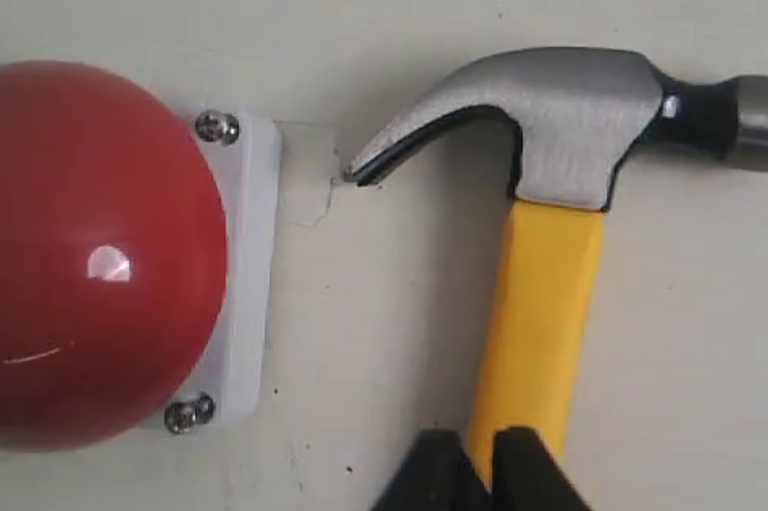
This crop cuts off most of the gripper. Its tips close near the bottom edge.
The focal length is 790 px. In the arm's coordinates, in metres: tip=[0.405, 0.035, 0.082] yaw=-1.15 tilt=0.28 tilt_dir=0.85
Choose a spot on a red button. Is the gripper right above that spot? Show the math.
Red button: at (92, 229)
Spot straight below the gripper: (507, 368)
Offset right in the image ≈ -0.091 m
Offset up in the image ≈ 0.035 m
Image right, in the arm's axes = (cos(yaw), sin(yaw)) = (cos(-1.15), sin(-1.15)) = (0.408, -0.913)
Image up, in the arm's axes = (-sin(yaw), cos(yaw)) = (0.913, 0.408)
Move = offset right × image right + offset up × image up = -0.091 × (0.408, -0.913) + 0.035 × (0.913, 0.408) = (-0.005, 0.097) m
Goal = tip + move = (0.405, 0.035) + (-0.005, 0.097) = (0.400, 0.132) m
Distance to move = √((-0.005)² + 0.097²) = 0.097 m
Lined up (within 0.02 m)? 0.097 ≥ 0.02, so no
